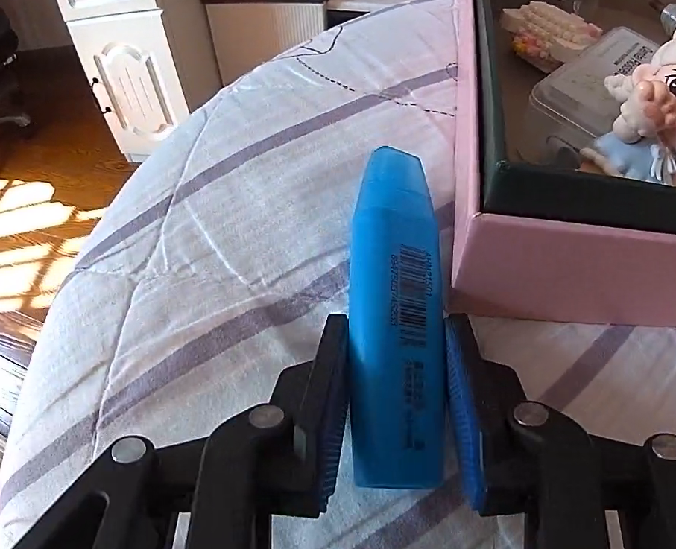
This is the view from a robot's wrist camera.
Operator: distance from camera to point <487, 248>? A rough figure will do.
Robot: 10 cm
Operator: Work out how far point <291, 325> is from the camera's viewpoint. A rough figure will do.
Robot: 13 cm
Operator: Which is nearer to us in this shot, point <434, 339> or point <440, 135>?
Robot: point <434, 339>
Operator: How much distance separates the camera from point <441, 465>? A rough figure will do.
Robot: 10 cm
Operator: What distance is point <98, 451> from the camera at? A rough figure will do.
Robot: 11 cm
Operator: Point <434, 339> and point <291, 325>: distance? A rough figure will do.
Robot: 4 cm
Operator: Tell me how far into the scene point <490, 445> sits, measured from the camera. A rough figure will do.
Robot: 7 cm
